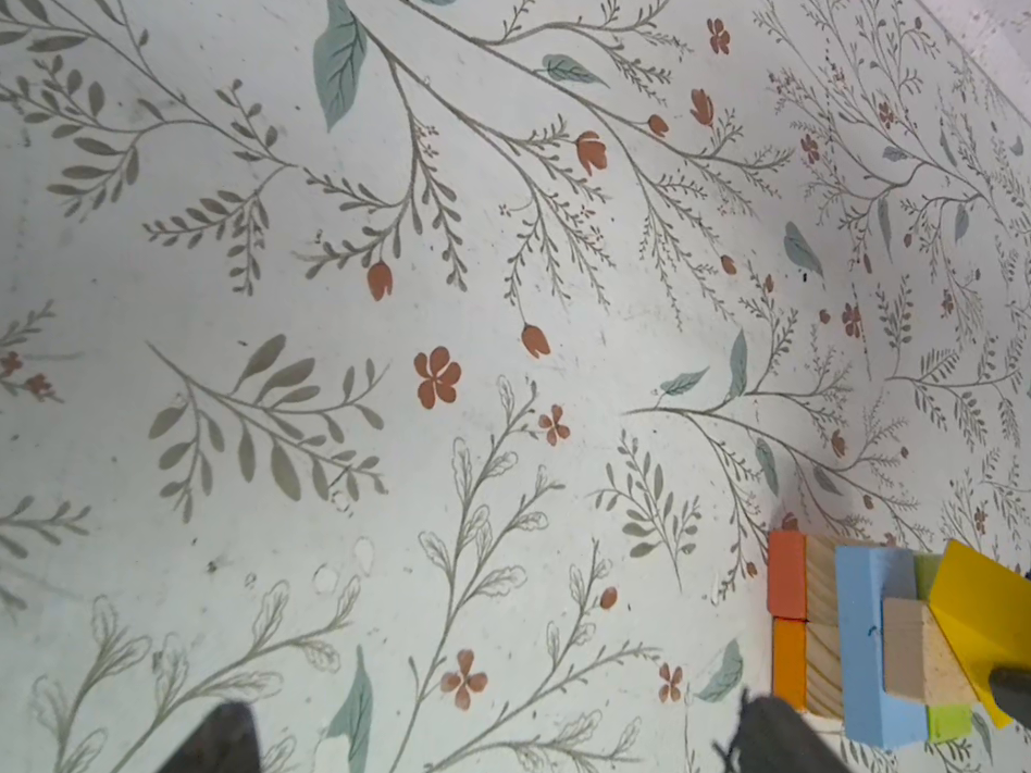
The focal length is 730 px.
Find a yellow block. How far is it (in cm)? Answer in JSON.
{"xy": [1008, 626], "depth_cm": 23.5}
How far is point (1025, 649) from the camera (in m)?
0.23
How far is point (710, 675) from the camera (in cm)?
26.1
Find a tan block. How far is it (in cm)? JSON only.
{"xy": [921, 672], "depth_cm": 23.6}
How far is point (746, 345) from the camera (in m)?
0.31
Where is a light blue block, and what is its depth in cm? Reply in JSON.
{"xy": [878, 572], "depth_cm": 25.5}
